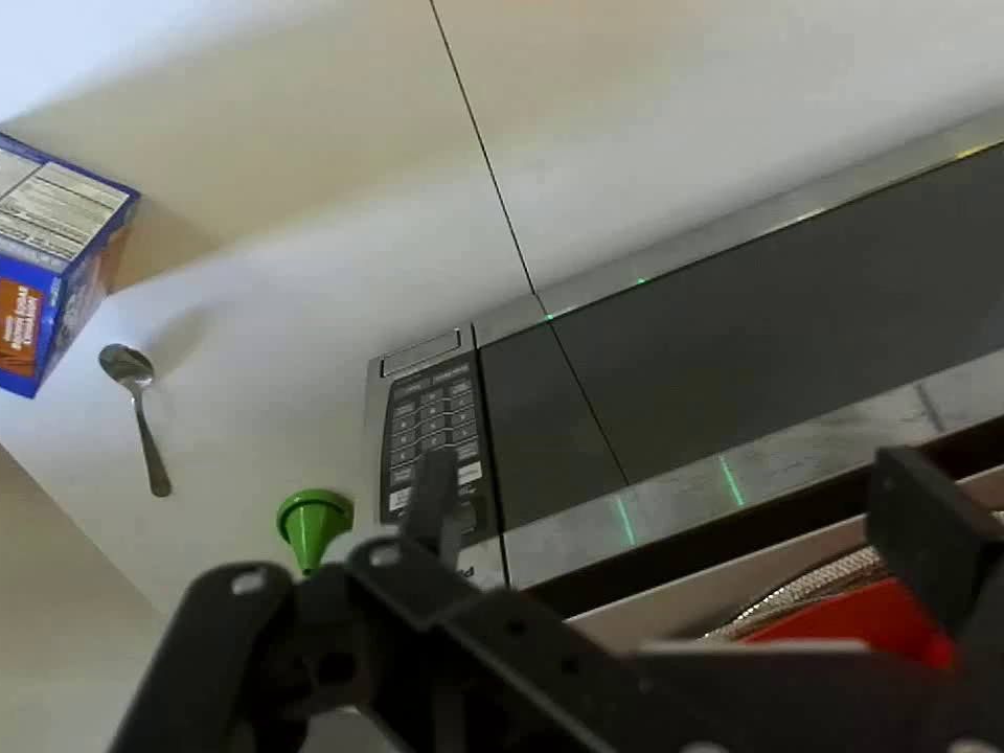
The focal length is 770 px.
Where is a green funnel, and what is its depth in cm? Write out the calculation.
Position in the image: (313, 510)
Edges: (290, 546), (334, 493)
Span in pixels = sqrt((334 - 290)**2 + (546 - 493)**2) = 69 px
Actual span ~ 6.4 cm
Depth = focal length * actual span / span in pixels = 770 * 6.4 / 69 = 71.4 cm
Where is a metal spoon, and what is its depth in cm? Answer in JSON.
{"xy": [127, 364], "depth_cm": 59.9}
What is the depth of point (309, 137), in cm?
52.7
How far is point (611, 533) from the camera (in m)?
0.370
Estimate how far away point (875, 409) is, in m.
0.366
